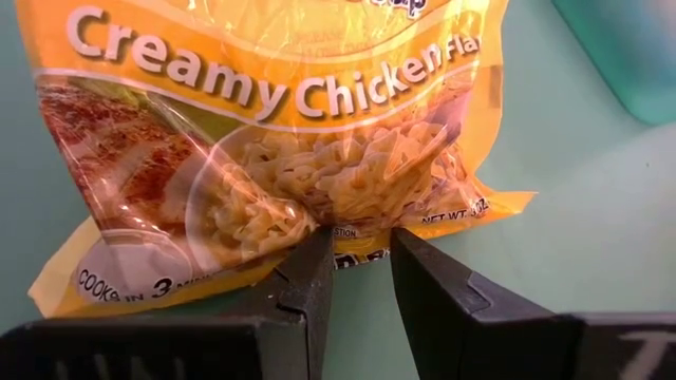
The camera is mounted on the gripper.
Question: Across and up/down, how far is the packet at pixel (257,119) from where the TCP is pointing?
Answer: 3.1 centimeters left and 4.2 centimeters up, then it's aligned.

